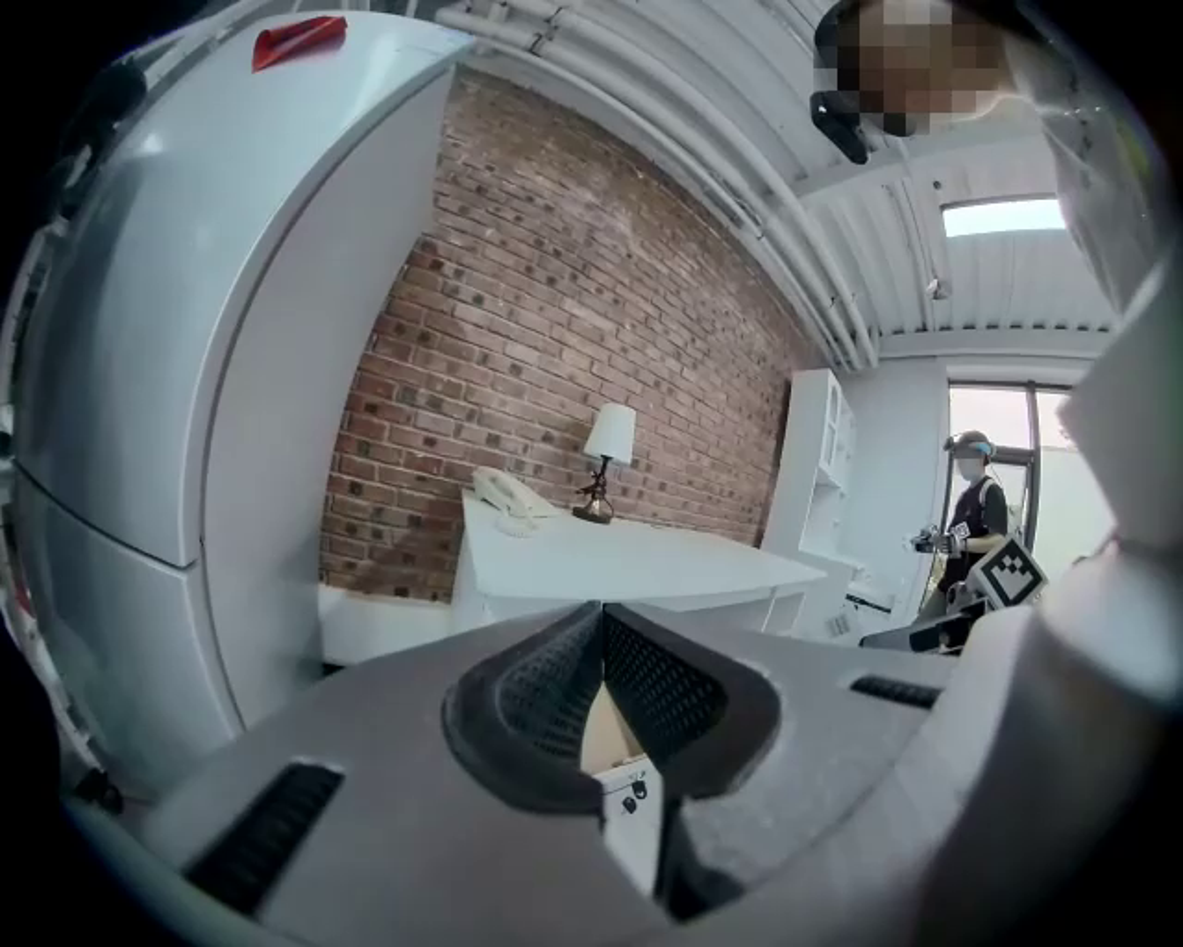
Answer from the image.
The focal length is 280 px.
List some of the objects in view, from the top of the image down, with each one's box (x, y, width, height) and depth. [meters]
1. white cabinet: [762, 370, 99, 270]; 1.369 m
2. table lamp: [573, 403, 63, 122]; 0.840 m
3. white telephone: [473, 468, 85, 70]; 0.618 m

